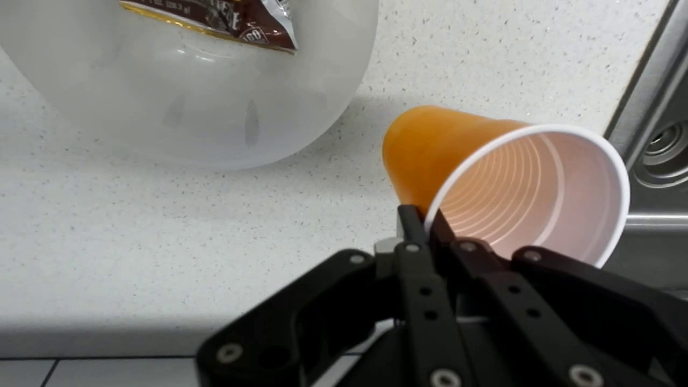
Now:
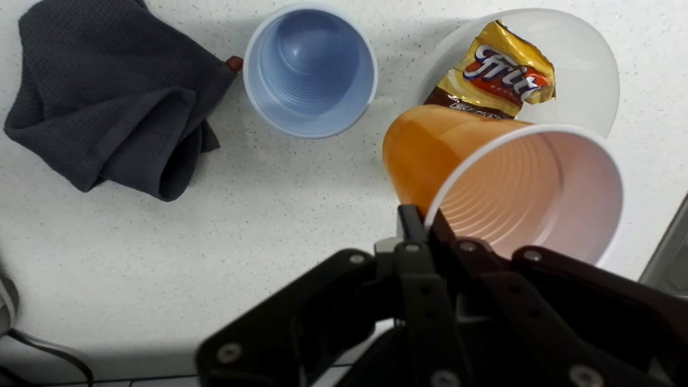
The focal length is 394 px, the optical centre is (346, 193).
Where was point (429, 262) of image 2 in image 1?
on the gripper
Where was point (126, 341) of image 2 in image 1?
out of view
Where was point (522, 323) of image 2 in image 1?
on the gripper
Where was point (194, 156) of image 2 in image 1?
out of view
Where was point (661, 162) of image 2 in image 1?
[553, 79]
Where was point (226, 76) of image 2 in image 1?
out of view
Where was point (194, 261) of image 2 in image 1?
out of view
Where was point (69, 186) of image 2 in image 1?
out of view
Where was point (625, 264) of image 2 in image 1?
hidden
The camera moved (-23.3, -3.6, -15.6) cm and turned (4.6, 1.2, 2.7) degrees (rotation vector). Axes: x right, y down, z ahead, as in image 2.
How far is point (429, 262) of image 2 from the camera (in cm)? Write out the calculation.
Match in image 1: it moves with the camera, so can't triangulate
Depth by eye ≈ 12.0 cm
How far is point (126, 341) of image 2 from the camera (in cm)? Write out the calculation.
Match in image 1: out of view, so can't triangulate
Depth by eye ≈ 57.4 cm
